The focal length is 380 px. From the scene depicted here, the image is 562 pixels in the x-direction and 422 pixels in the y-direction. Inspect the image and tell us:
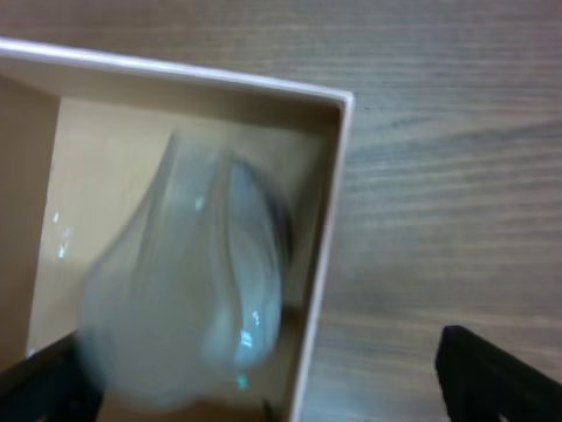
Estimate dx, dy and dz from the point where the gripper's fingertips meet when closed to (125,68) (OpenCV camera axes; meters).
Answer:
(-0.054, -0.087, 0.043)

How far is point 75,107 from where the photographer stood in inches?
9.41

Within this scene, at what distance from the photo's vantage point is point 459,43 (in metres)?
0.226

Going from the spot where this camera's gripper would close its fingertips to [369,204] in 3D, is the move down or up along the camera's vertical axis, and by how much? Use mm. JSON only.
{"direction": "up", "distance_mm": 38}

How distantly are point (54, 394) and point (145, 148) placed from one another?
18.7cm

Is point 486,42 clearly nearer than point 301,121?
No

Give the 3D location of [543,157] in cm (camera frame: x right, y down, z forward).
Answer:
(15.4, -3.1, 22.7)

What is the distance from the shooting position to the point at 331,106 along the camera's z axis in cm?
13.6

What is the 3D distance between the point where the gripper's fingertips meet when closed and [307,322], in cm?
4.4

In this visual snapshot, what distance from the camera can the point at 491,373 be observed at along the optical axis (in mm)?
73

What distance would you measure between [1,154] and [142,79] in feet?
0.382

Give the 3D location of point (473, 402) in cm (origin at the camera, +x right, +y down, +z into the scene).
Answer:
(4.1, 4.1, 8.2)

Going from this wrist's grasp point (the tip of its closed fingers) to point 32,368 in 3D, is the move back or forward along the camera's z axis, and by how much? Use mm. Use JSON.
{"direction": "back", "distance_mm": 27}

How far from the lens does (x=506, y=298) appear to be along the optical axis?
0.232m

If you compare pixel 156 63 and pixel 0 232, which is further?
pixel 0 232

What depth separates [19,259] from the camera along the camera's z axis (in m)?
0.236

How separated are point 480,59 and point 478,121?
3.6 cm

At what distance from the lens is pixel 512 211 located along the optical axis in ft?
0.753

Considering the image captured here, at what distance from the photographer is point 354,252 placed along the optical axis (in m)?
0.236

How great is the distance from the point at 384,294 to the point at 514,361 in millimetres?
166

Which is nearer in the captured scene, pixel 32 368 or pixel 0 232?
pixel 32 368

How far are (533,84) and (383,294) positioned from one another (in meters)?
0.151

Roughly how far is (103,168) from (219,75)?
143 millimetres

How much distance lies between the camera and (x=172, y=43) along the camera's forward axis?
0.235 m

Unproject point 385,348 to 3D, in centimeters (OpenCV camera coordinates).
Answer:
(6.5, 8.5, 23.8)

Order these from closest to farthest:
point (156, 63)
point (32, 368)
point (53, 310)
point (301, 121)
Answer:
1. point (32, 368)
2. point (156, 63)
3. point (301, 121)
4. point (53, 310)

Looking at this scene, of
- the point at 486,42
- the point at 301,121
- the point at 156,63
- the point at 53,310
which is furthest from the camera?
the point at 53,310
